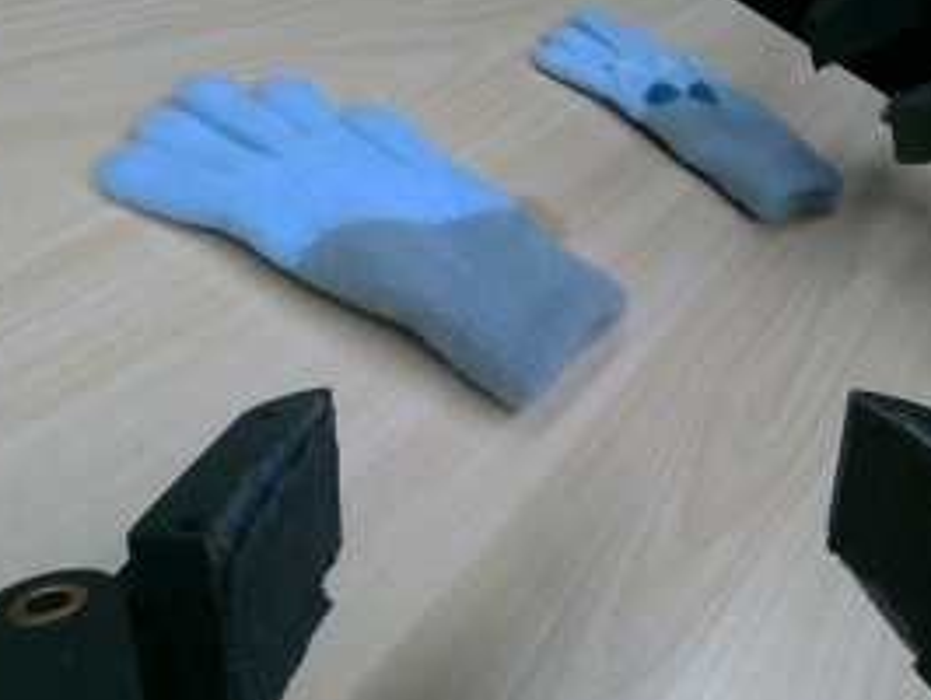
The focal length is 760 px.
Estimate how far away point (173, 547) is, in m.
0.063
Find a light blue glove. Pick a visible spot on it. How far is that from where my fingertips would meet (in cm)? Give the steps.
Where the fingertips would meet: pixel (586, 442), depth ≈ 11.4 cm
Light blue glove: pixel (278, 169), depth ≈ 19.8 cm
Ahead = object depth - fingertip depth = 19.8 - 11.4 = 8.4 cm
Right of the fingertips ≈ -7.3 cm
Down from the fingertips ≈ -6.6 cm
Straight-line distance = sqrt(ahead^2 + right^2 + down^2) = sqrt(8.4^2 + (-7.3)^2 + (-6.6)^2) = 12.9 cm
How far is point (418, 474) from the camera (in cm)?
16.6
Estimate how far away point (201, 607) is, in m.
0.065
